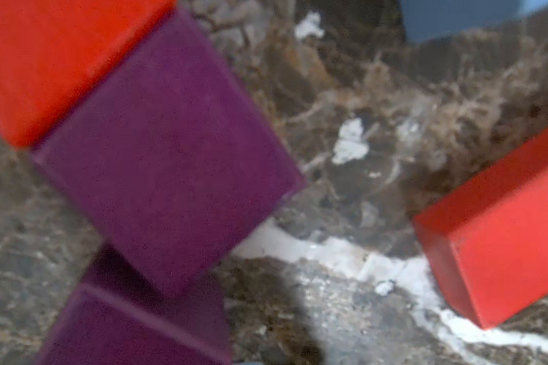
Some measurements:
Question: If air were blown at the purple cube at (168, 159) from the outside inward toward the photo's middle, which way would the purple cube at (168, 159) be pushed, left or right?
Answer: right

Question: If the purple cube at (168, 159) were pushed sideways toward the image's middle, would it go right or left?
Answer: right

